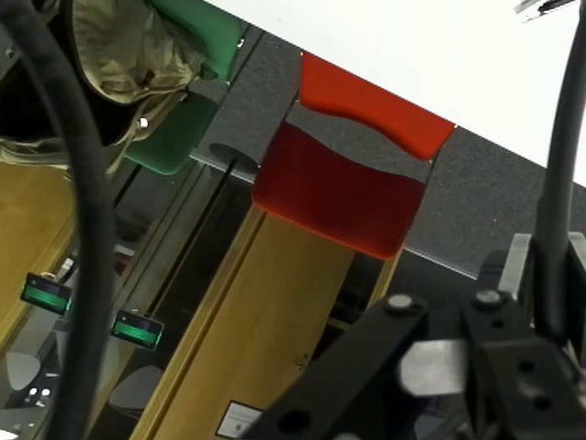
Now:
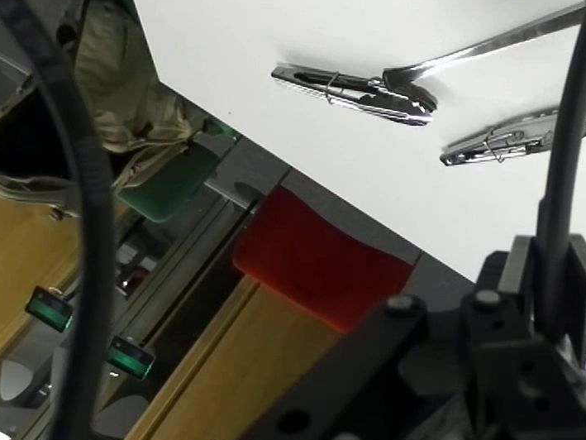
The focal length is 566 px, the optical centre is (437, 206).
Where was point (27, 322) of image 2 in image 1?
[25, 311]
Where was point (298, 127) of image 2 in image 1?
[357, 20]
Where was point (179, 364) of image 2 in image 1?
[186, 331]
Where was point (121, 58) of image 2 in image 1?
[115, 3]
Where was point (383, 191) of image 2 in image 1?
[442, 73]
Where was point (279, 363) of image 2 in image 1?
[282, 318]
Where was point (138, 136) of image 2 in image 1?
[142, 85]
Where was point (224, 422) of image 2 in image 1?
[238, 380]
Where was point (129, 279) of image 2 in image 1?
[118, 257]
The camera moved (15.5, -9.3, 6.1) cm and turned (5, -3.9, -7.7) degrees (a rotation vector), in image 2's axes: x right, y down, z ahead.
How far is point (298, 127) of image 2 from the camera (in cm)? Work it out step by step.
In image 1: (357, 20)
Lens distortion: small
Corrected for the turn = (357, 20) rotated by (-5, 3.9, 7.7) degrees = (419, 68)
Parallax in x = 419 − 298 = 121 px
Pixels from centre = 419 − 437 = -18 px
Depth = (focal length × move right − pixels from centre × move ahead) / parallax = (566 × 15.5 − (-18) × 6.1) / 121 = (8773 − (-109.8)) / 121 = 8882.8 / 121 = 73.4 cm
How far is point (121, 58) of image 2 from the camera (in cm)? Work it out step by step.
In image 1: (115, 3)
Lens distortion: small
Corrected for the turn = (115, 3) rotated by (-5, 3.9, 7.7) degrees = (197, 27)
Parallax in x = 197 − 121 = 76 px
Pixels from centre = 197 − 437 = -240 px
Depth = (focal length × move right − pixels from centre × move ahead) / parallax = (566 × 15.5 − (-240) × 6.1) / 76 = (8773 − (-1464)) / 76 = 10237 / 76 = 134.7 cm
